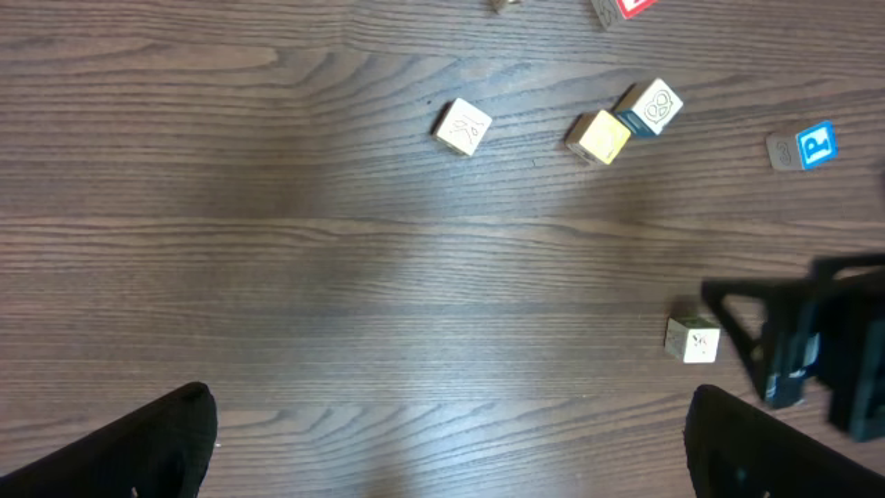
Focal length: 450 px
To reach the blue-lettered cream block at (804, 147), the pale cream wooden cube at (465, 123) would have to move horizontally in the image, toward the right.
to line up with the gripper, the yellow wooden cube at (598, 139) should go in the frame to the left.
